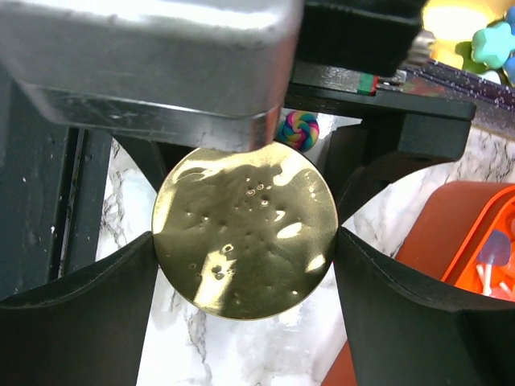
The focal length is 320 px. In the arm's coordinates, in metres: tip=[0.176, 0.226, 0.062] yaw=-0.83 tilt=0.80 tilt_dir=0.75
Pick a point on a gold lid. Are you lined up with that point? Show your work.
Gold lid: at (245, 221)
Where the gripper would land if it went straight down: (246, 236)
Offset right in the image ≈ 0.000 m
Offset up in the image ≈ 0.009 m
Image right, in the arm's axes = (cos(yaw), sin(yaw)) = (cos(-0.83), sin(-0.83)) = (0.675, -0.738)
Image up, in the arm's axes = (-sin(yaw), cos(yaw)) = (0.738, 0.675)
Move = offset right * image right + offset up * image up = 0.000 * (0.675, -0.738) + 0.009 * (0.738, 0.675) = (0.007, 0.006) m
Goal = tip + move = (0.176, 0.226) + (0.007, 0.006) = (0.183, 0.232) m
Length of the move = sqrt(0.007^2 + 0.006^2) = 0.009 m
Lined up (within 0.02 m)? 0.009 < 0.02, so yes
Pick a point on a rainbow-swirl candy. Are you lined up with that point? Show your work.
Rainbow-swirl candy: at (299, 130)
Where the gripper would land if it went straight down: (246, 236)
Offset right in the image ≈ 0.032 m
Offset up in the image ≈ 0.055 m
Image right, in the arm's axes = (cos(yaw), sin(yaw)) = (cos(-0.83), sin(-0.83)) = (0.675, -0.738)
Image up, in the arm's axes = (-sin(yaw), cos(yaw)) = (0.738, 0.675)
Move = offset right * image right + offset up * image up = 0.032 * (0.675, -0.738) + 0.055 * (0.738, 0.675) = (0.062, 0.014) m
Goal = tip + move = (0.176, 0.226) + (0.062, 0.014) = (0.238, 0.240) m
Length of the move = sqrt(0.062^2 + 0.014^2) = 0.064 m
Lined up (within 0.02 m)? 0.064 >= 0.02, so no
